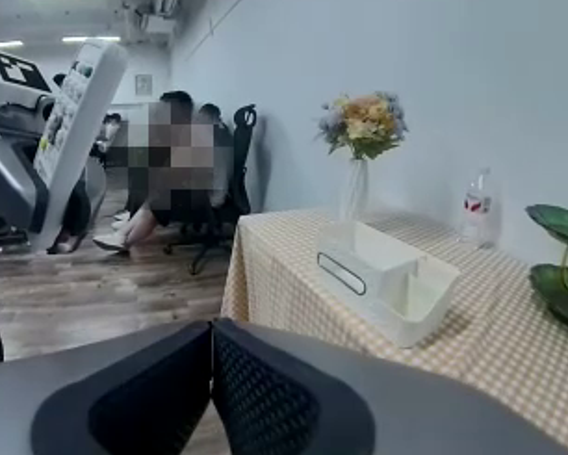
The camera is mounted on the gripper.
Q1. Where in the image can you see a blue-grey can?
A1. Blue-grey can not visible

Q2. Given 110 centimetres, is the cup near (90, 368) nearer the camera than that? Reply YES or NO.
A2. Not in frame

Q3. Estimate how far the point at (21, 86) lies from the point at (455, 60) in the physical scene. Round it. Say it as you would aloud.
A3. One hundred six centimetres

Q4. Where in the image can you see any container?
A4. (396, 275)

